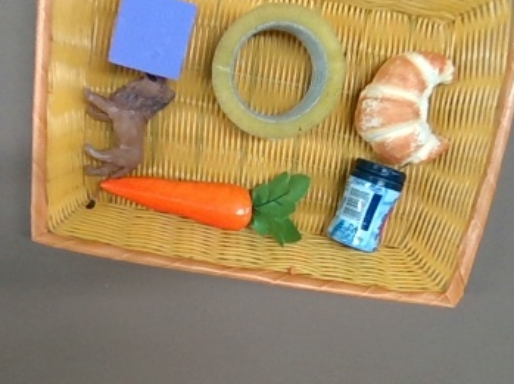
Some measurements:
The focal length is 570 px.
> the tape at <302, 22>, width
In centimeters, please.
About 11.1 cm across.
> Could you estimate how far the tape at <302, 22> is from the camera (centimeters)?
Depth: 46.7 cm.
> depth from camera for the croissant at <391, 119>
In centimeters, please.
Depth: 48.6 cm.
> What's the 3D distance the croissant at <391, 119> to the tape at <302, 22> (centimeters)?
Estimated: 11.2 cm.
